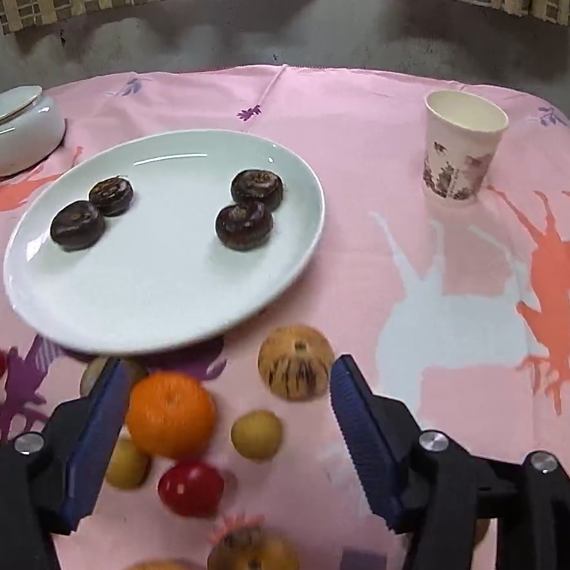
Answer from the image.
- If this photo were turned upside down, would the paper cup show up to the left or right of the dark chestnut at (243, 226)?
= left
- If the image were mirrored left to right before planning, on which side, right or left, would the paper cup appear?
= left
